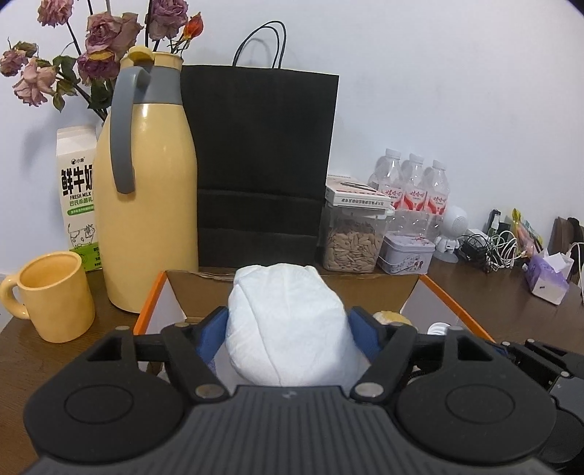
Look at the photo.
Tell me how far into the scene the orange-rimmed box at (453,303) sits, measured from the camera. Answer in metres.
Around 0.274 metres
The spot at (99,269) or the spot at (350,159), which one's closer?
The spot at (99,269)
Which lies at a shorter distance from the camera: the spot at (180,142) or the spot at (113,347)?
The spot at (113,347)
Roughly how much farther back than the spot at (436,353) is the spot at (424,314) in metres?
Around 0.231 metres
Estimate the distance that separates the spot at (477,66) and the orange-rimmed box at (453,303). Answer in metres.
Around 0.629 metres
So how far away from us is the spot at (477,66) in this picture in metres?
Around 0.462 metres
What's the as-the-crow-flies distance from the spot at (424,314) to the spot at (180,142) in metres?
Around 0.363 metres
